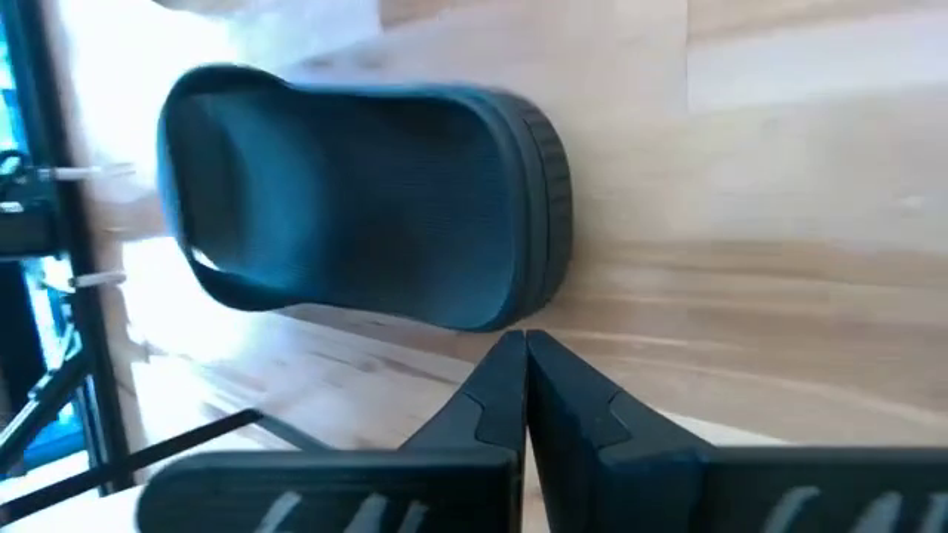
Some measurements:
The black slide located at [374, 199] measures 8.4 cm across.
Measured from the camera, the black slide located at [374, 199] is 17.8 cm away.
